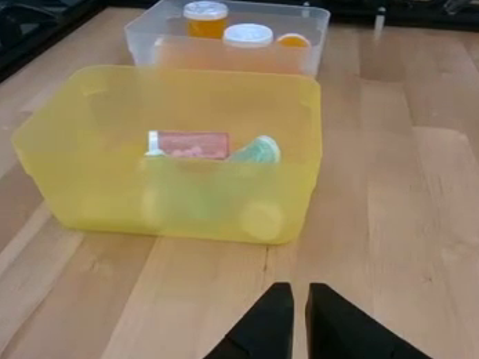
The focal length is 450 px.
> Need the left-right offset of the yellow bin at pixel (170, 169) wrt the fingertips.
Left by 0.062m
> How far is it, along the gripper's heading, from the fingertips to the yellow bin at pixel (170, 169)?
0.161m
